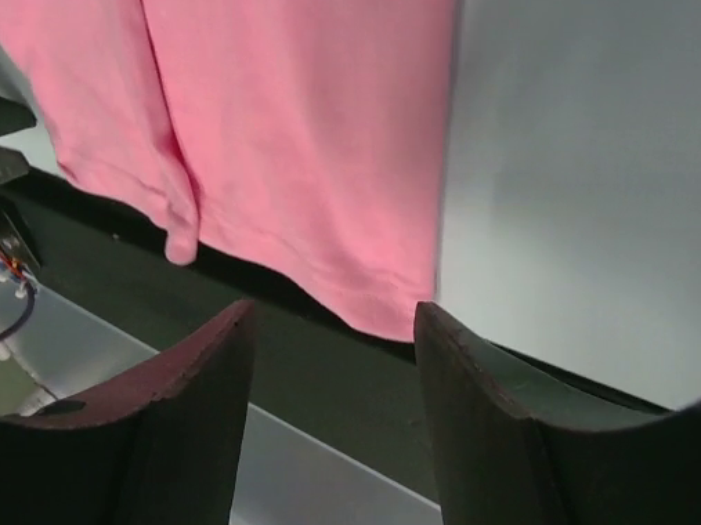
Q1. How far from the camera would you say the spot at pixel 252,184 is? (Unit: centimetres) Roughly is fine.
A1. Roughly 22 cm.

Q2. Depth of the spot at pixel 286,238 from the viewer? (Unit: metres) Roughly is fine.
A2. The depth is 0.23 m.

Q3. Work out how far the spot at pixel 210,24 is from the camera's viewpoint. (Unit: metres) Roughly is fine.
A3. It's roughly 0.18 m from the lens.

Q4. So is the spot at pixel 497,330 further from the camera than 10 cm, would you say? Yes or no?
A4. yes

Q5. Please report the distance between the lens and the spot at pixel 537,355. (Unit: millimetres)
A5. Approximately 208 mm.

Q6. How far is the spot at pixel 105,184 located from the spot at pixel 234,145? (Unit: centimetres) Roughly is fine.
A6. About 12 cm apart.

